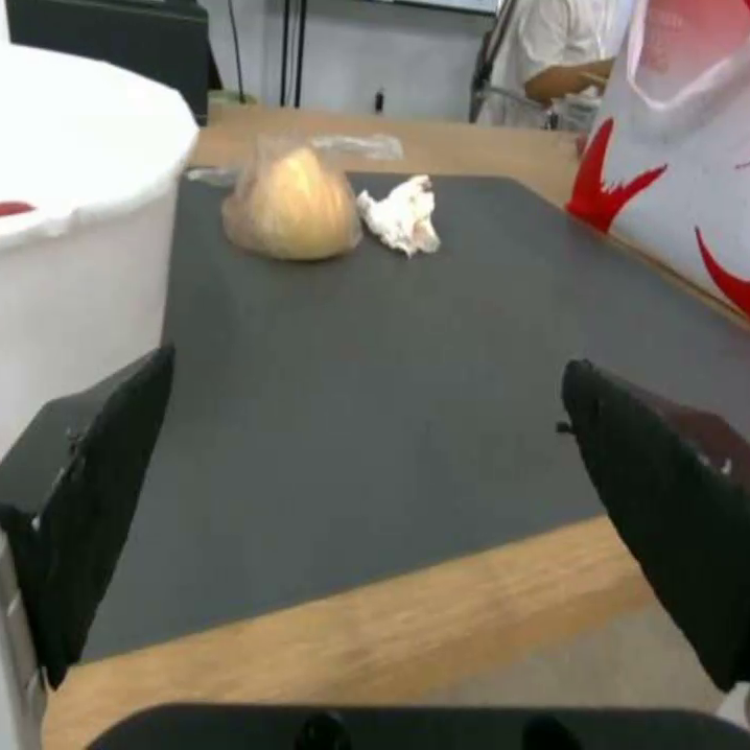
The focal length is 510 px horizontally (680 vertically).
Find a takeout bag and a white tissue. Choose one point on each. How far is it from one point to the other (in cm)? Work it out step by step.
Takeout bag: pixel (705, 161), depth ≈ 39.7 cm
White tissue: pixel (399, 218), depth ≈ 40.4 cm
Difference in the image plane ≈ 24.4 cm
Depth difference = 40.4 - 39.7 = 0.7 cm
Total distance = √(difference in the image plane² + depth difference²) = √(24.4² + 0.7²) = 24.4 cm
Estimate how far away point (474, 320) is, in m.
0.344
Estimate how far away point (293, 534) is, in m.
0.198
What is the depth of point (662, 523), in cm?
9.0
